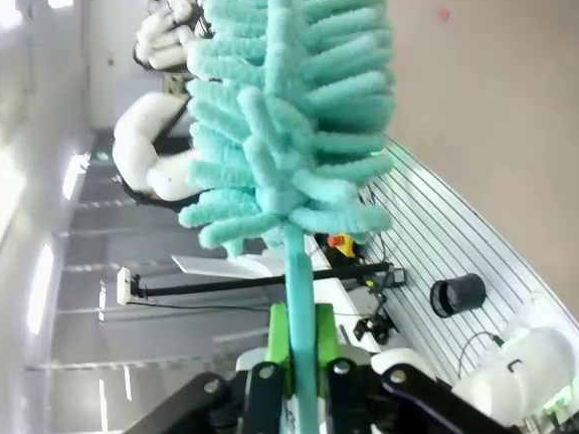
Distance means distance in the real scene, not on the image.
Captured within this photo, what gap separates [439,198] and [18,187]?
3.182 meters

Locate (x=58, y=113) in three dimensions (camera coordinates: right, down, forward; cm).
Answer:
(-277.3, -129.0, 363.2)

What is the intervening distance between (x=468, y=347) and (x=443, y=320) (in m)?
0.100

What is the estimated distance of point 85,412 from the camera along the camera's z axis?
2137mm

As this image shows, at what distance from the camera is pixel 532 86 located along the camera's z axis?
41.4cm

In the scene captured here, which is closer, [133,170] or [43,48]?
[133,170]

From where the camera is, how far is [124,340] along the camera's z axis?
2804 mm

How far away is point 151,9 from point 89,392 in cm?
543.2

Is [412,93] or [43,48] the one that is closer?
[412,93]

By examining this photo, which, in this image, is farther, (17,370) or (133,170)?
(17,370)

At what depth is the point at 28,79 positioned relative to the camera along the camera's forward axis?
2.587 meters

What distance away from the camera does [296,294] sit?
4.81 inches

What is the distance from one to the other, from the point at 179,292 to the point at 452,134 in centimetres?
58.6

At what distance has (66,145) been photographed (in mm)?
4042

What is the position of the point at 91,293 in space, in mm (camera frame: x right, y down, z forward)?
(-1919, 730, 3096)

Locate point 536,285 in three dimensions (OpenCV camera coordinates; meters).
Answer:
(0.457, 0.122, 0.552)

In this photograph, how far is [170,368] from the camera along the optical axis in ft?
8.931

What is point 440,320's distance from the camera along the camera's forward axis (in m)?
0.799

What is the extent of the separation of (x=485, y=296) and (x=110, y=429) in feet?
8.674

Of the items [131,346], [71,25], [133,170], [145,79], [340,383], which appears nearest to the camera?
[340,383]

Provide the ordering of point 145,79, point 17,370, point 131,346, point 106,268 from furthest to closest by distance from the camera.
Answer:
point 145,79
point 106,268
point 131,346
point 17,370

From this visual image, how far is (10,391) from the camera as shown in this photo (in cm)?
182.3

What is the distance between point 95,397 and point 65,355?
48.6 cm
